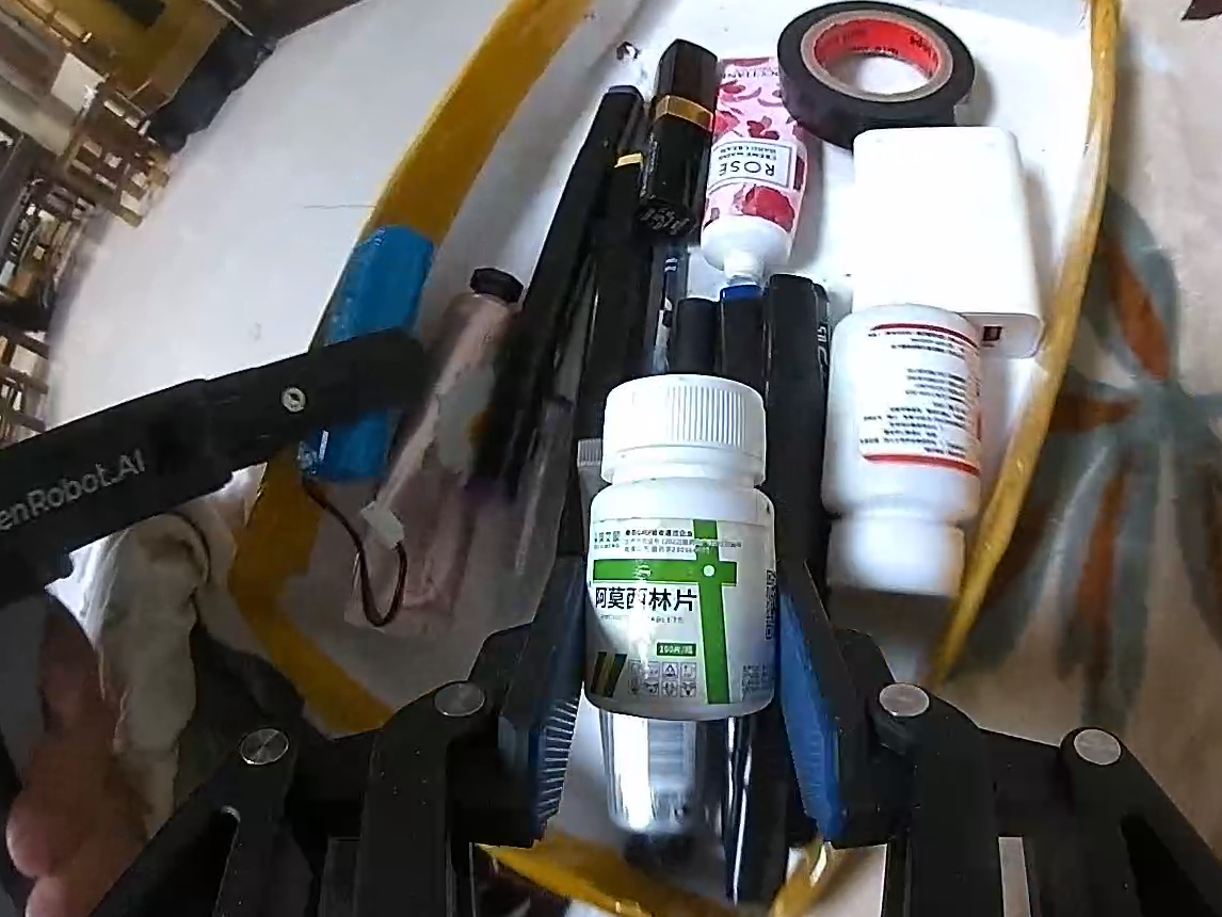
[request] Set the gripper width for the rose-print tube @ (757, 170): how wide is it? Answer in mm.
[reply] 28mm
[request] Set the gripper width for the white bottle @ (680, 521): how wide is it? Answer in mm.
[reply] 32mm
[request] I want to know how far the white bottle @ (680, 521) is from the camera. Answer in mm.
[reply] 106mm
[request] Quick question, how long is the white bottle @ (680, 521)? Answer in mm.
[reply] 59mm
